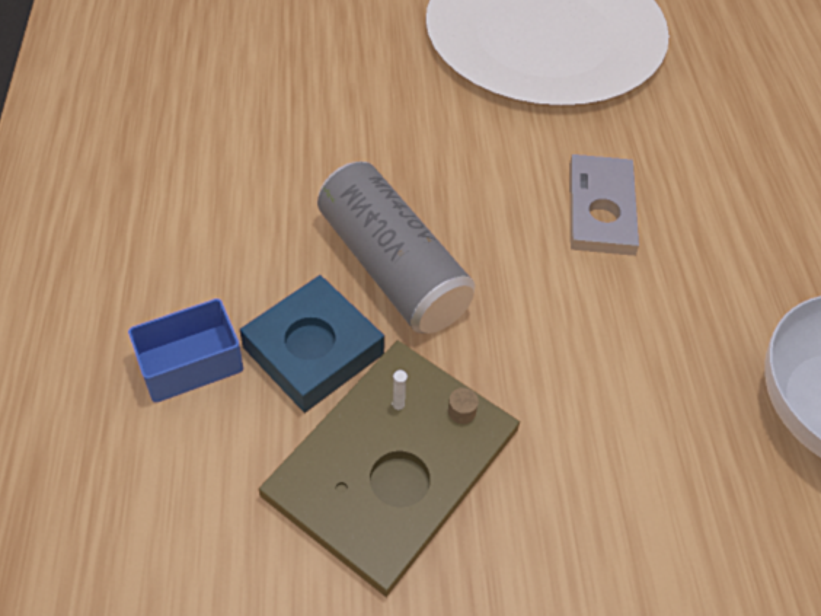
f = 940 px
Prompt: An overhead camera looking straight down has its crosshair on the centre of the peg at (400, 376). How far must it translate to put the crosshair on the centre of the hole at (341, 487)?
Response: 7 cm

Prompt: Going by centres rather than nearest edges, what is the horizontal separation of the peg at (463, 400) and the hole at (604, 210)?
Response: 21 cm

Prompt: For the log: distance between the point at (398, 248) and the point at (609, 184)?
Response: 20 cm

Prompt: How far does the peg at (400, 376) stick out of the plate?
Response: 4 cm

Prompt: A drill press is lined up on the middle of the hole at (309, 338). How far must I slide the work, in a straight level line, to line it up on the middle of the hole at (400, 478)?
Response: 11 cm

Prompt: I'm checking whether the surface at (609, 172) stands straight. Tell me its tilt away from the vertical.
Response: 90 deg

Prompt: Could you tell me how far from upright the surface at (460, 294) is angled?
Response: 0 deg

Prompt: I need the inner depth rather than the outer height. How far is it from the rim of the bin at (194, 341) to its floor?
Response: 3 cm

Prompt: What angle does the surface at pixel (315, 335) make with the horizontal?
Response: 1 deg

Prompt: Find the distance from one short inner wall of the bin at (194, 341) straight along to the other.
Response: 6 cm

